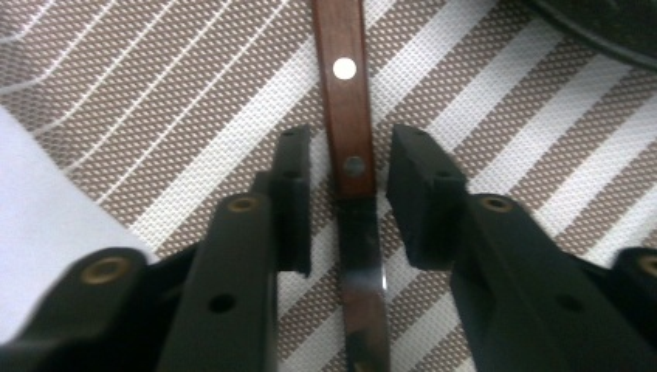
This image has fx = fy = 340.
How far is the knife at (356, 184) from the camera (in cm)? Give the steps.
Actual size: about 1.2 cm
Edges: (334, 187), (376, 183)
Size in the image = sqrt((376 - 334)^2 + (187 - 183)^2) = 42 px
Depth = focal length * actual size / size in the image = 340 * 1.2 / 42 = 9.7 cm
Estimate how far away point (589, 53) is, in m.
0.106
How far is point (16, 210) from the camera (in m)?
0.107
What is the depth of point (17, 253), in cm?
10.8
